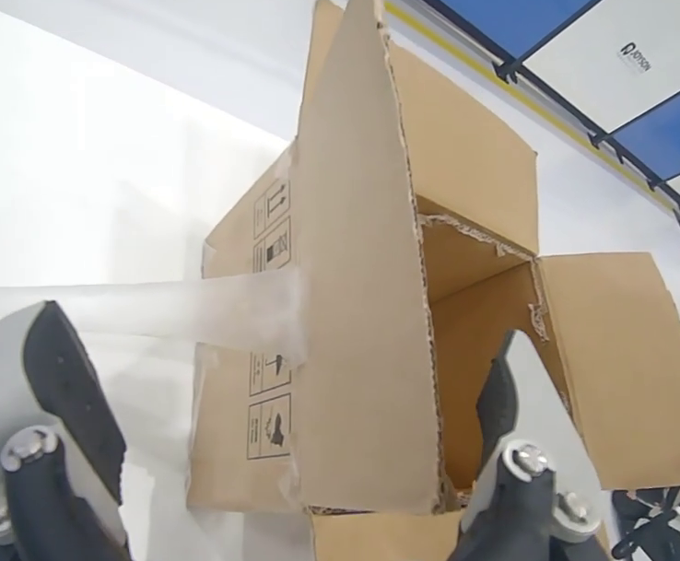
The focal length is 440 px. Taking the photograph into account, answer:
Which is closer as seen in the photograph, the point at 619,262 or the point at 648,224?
the point at 619,262

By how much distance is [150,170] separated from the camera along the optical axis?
40.4cm

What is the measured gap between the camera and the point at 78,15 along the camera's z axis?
1.147 meters

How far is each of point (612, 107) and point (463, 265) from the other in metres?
3.806

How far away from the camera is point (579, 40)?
9.580ft

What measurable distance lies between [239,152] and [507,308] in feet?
1.075

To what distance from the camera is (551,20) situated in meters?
2.782

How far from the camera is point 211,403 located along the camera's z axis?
30.8 centimetres

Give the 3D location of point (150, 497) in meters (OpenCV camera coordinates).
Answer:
(-0.139, 0.161, 0.298)

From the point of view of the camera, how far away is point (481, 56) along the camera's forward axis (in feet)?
9.585

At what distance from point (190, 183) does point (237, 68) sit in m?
1.225

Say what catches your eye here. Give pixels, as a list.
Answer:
- brown corrugated cardboard box (361, 271)

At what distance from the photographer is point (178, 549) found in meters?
0.296

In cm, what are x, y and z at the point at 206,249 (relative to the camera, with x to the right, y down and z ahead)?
(-12.2, -2.9, 40.0)

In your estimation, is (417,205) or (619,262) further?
(619,262)

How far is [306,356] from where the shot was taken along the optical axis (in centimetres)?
19.5

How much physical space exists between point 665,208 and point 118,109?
5.510 meters
